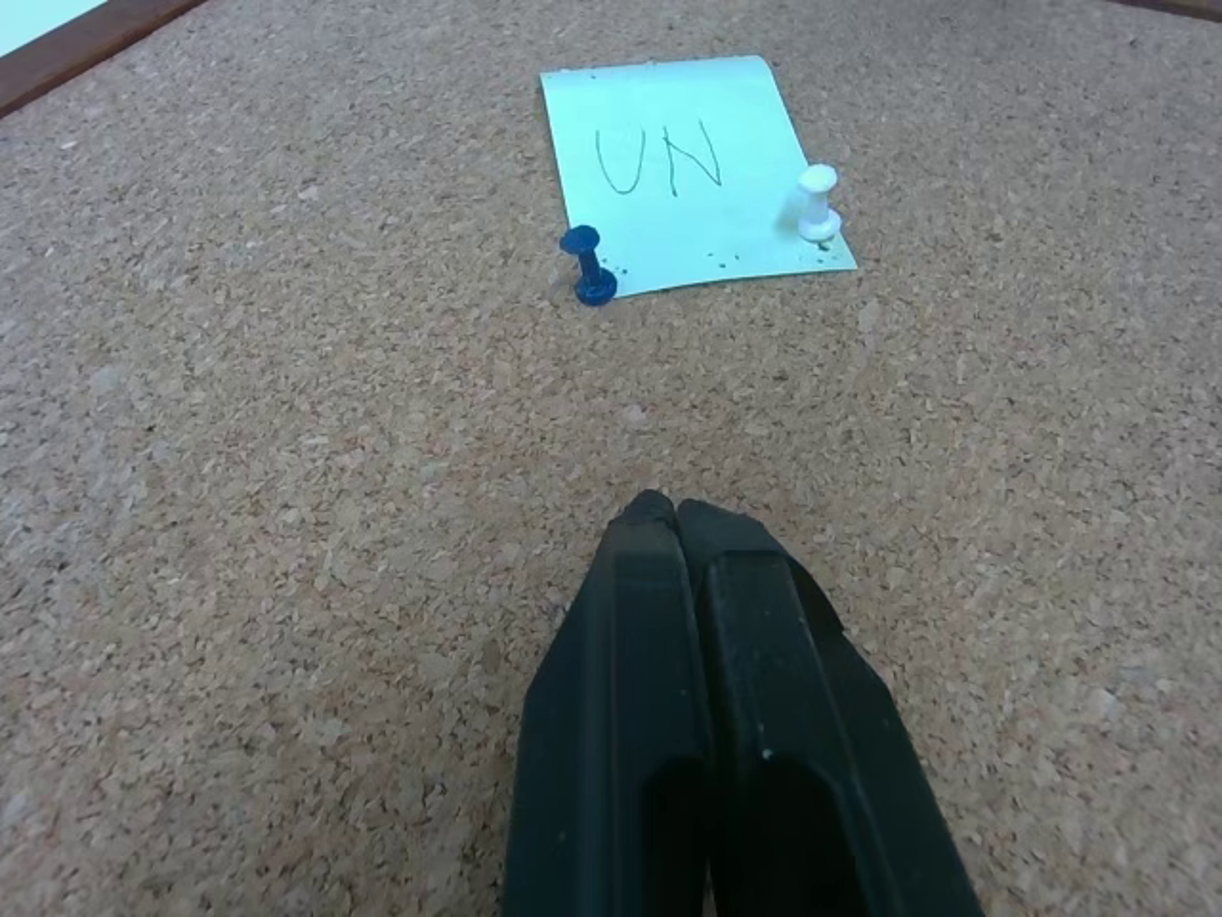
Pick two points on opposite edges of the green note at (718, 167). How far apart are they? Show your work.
Actual span ≈ 5.2 cm
Opposite edges: (562, 187), (807, 157)
Span in pixels = √((807 − 562)² + (187 − 157)²) = 247 px
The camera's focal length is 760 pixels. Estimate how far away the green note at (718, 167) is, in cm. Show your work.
Distance from the camera = focal length × actual span / span in pixels = 760 × 5.2 / 247 = 16.0 cm
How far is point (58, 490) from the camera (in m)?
0.111
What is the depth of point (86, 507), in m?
0.110
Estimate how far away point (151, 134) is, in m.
0.161
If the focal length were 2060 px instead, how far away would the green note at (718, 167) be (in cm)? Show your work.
Distance from the camera = focal length × actual span / span in pixels = 2060 × 5.2 / 247 = 43.4 cm
